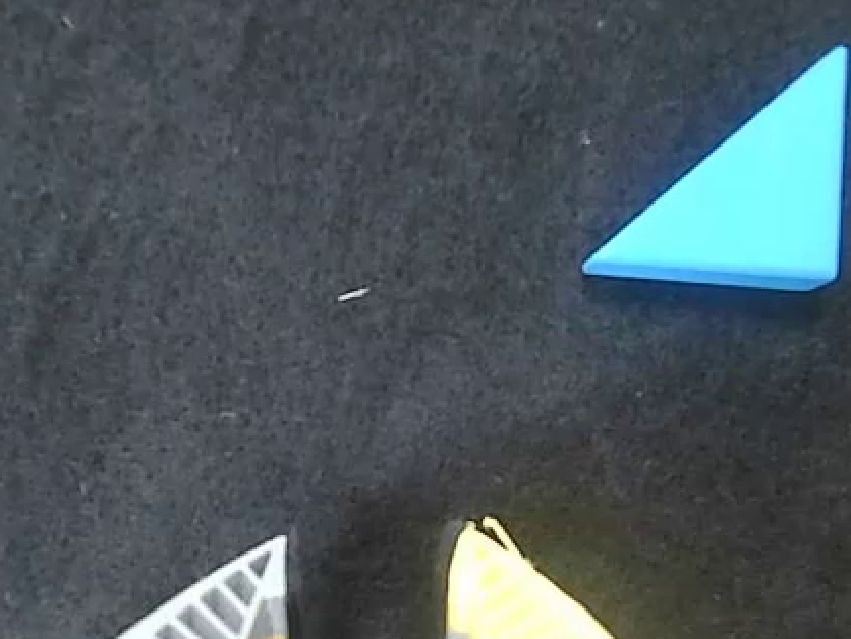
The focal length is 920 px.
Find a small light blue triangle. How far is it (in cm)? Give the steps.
Location: (748, 194)
Endpoints: (710, 153), (824, 286)
Apparent size = √((824 − 710)² + (286 − 153)²) = 175 px
Real size ≈ 2.4 cm
Distance = focal length × real size ÷ apparent size = 920 × 2.4 ÷ 175 = 12.6 cm
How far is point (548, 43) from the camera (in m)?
0.134
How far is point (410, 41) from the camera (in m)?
0.134
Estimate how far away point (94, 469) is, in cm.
13.3
